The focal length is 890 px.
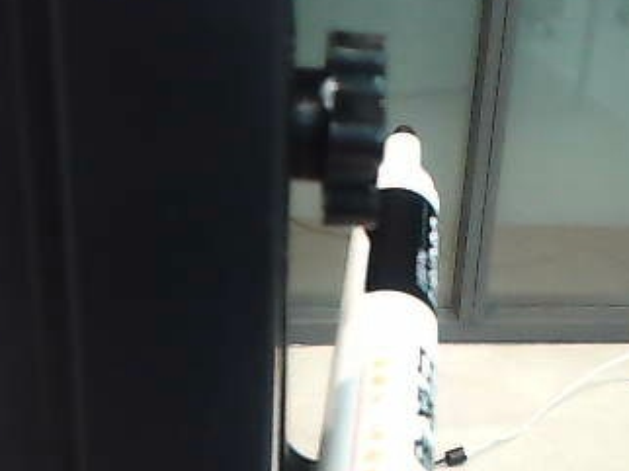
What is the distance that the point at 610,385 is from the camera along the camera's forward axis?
5.487ft

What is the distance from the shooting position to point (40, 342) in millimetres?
106

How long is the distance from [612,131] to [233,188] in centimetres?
157.4

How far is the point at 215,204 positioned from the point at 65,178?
1.5cm

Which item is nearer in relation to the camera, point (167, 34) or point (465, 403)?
point (167, 34)

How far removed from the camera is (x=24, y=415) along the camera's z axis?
0.110 m

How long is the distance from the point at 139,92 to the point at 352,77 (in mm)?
22

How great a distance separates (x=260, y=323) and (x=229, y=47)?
31 millimetres

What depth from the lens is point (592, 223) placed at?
64.39 inches

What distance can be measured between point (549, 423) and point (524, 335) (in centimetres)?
20.4

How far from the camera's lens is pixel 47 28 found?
0.299ft

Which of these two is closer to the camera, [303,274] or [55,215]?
[55,215]

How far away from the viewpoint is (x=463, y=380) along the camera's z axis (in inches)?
65.63

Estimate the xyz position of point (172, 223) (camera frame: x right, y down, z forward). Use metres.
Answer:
(-0.015, -0.001, 0.099)

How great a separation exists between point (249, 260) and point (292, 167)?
1.1 centimetres

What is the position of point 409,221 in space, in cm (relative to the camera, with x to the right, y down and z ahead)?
(1.6, -0.2, 14.8)

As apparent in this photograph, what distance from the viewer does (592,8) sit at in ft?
4.807

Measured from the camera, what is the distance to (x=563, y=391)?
1.641m

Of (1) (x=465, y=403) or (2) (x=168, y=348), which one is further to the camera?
(1) (x=465, y=403)

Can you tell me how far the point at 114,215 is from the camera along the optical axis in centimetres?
9.9

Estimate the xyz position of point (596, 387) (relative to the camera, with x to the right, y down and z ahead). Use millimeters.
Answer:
(545, 297, 1666)
